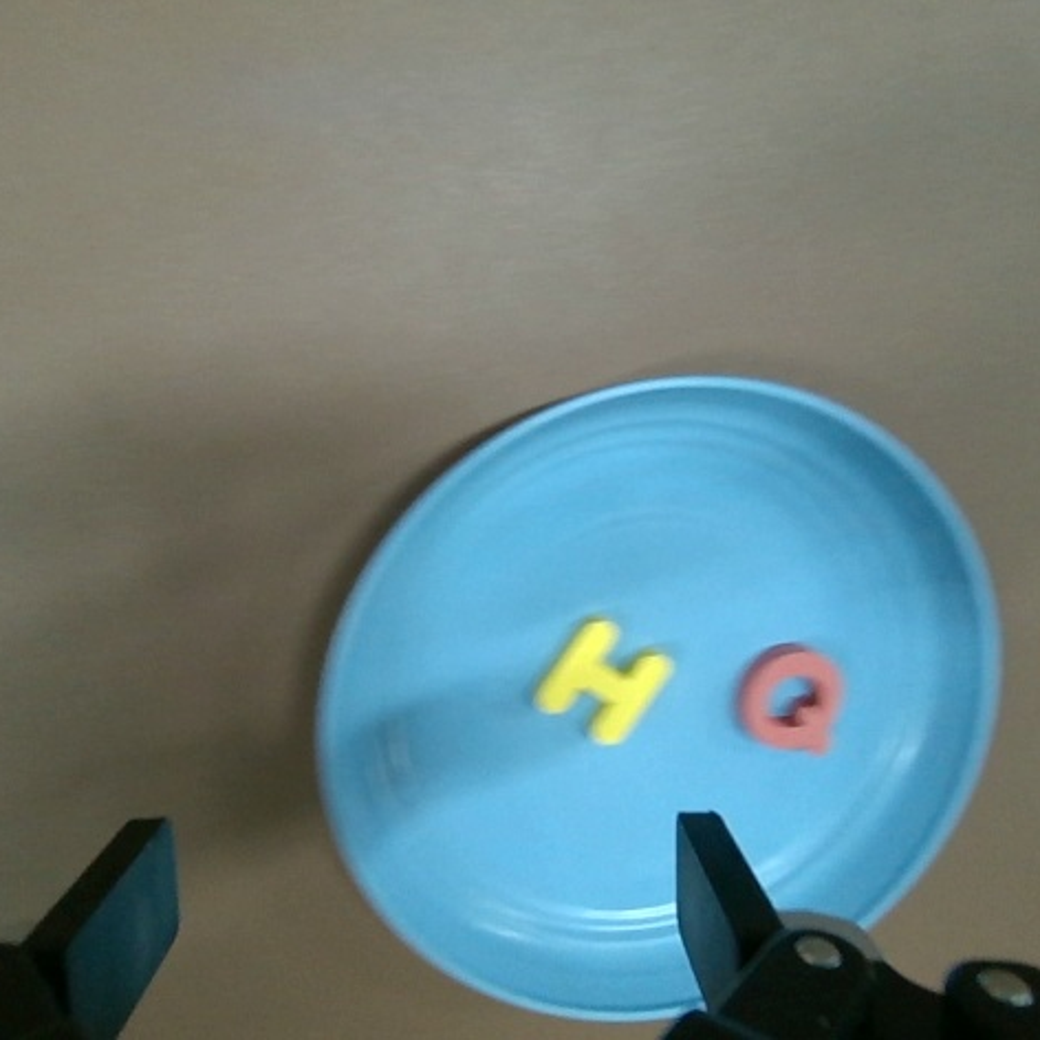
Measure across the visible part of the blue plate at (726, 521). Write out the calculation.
True size ≈ 19.6 cm
Edge pixels: (337, 836), (975, 543)
Size in pixels = √((975 - 337)² + (836 - 543)²) = 702 px
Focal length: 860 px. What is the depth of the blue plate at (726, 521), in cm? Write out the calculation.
Distance = focal length × true size / size in pixels = 860 × 19.6 / 702 = 24.0 cm
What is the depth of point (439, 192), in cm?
22.4
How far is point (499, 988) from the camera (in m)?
0.252
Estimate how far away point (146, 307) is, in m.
0.220
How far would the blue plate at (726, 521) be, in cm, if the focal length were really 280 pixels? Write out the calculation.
Distance = focal length × true size / size in pixels = 280 × 19.6 / 702 = 7.8 cm
